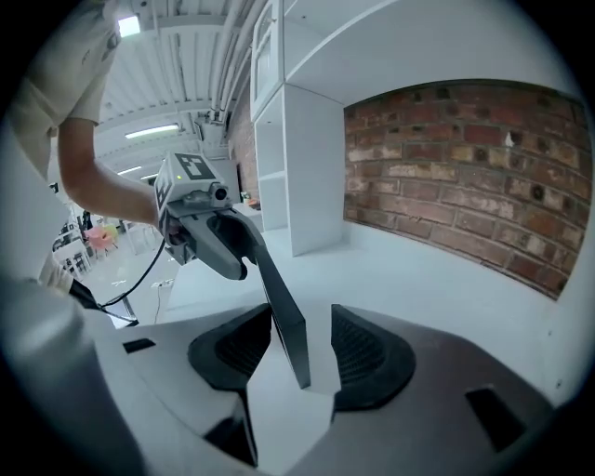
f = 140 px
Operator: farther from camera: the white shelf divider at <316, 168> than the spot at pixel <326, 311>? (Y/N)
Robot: Y
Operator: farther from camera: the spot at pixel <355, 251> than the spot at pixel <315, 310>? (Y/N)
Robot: Y
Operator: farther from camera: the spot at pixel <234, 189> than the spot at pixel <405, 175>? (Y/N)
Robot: Y
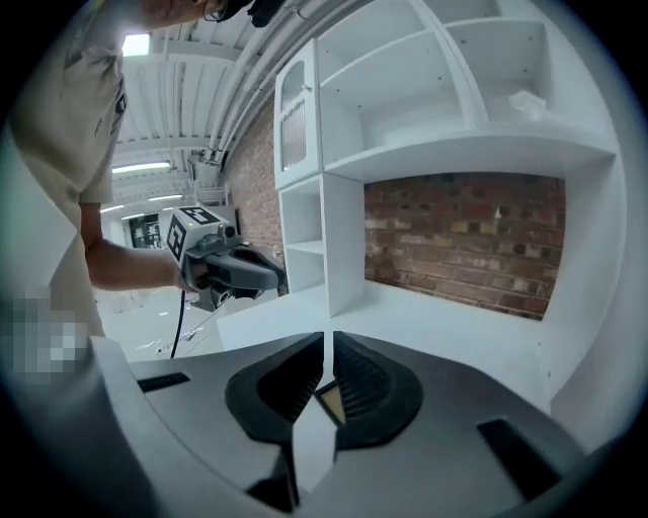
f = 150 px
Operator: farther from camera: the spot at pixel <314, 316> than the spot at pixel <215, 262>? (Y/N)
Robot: Y
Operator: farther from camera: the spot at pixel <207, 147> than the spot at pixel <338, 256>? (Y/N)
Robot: Y
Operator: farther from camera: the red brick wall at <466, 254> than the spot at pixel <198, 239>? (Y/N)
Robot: Y
